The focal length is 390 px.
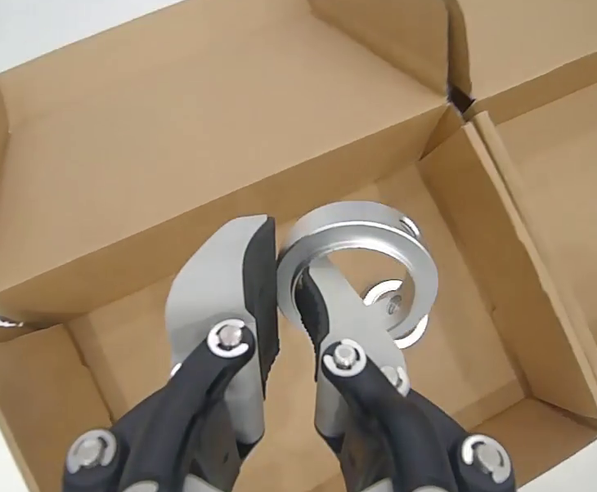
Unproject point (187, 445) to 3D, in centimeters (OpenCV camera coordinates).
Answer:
(-2.0, 3.6, 6.8)

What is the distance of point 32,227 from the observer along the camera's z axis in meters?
0.236

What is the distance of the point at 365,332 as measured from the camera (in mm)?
101

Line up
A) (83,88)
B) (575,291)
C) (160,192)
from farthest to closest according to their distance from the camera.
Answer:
(83,88)
(575,291)
(160,192)

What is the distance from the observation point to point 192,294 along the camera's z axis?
0.099 metres

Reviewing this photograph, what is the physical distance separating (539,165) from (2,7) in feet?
4.187

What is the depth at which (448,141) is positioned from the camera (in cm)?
26.4

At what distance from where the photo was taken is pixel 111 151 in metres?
0.274

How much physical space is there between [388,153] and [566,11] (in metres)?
0.172

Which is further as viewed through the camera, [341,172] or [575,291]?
[575,291]

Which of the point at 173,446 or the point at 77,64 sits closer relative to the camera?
the point at 173,446

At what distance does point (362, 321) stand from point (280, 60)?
10.43 inches

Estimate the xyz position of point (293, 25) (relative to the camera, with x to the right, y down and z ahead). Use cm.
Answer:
(-0.5, -20.2, 35.9)

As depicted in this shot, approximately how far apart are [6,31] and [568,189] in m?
1.263

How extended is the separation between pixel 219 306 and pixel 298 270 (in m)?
0.037

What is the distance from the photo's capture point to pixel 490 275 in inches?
11.12

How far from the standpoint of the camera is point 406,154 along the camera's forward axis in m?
0.285

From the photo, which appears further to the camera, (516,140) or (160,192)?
(516,140)

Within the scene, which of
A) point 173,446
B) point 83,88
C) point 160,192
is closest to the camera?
point 173,446

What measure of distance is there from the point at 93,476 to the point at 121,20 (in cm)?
119.6

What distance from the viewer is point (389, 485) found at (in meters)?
0.064

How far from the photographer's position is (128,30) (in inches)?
14.34

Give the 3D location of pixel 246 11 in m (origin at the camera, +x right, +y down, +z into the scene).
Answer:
(-0.050, -0.227, 0.376)
